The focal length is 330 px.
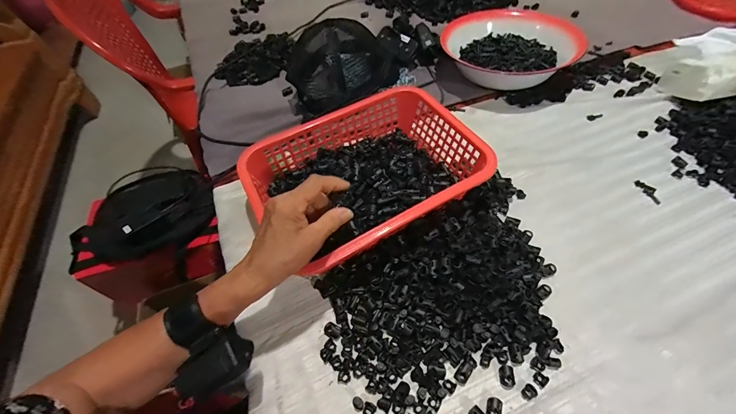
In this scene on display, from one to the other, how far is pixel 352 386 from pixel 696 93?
0.707 m

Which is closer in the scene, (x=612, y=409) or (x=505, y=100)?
(x=612, y=409)

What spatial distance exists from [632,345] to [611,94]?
1.527 ft

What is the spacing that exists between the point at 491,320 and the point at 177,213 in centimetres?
66.7

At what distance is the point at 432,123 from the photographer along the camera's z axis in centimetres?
50.1

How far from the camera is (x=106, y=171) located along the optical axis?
1330 mm

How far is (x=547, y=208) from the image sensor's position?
0.476 metres

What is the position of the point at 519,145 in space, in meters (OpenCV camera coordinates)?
(0.257, -0.104, 0.552)

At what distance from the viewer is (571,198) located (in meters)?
0.485

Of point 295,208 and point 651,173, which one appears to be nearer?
point 295,208

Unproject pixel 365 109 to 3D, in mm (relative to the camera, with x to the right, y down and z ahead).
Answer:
(-4, -150, 500)

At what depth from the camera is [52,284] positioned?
101.3 cm

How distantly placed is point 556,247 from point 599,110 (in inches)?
12.50

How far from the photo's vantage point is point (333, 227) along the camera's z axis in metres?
0.332

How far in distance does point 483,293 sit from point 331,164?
10.53 inches

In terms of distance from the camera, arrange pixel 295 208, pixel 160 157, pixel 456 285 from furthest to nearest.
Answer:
pixel 160 157 → pixel 456 285 → pixel 295 208

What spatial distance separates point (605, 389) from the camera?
0.340 metres

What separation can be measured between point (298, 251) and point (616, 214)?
451 mm

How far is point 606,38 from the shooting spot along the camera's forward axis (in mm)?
720

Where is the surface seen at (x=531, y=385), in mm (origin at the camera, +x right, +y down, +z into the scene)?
(173, 188, 344)

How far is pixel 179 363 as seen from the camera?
307mm

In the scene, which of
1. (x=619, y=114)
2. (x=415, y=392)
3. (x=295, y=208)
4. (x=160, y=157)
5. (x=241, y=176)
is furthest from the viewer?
(x=160, y=157)
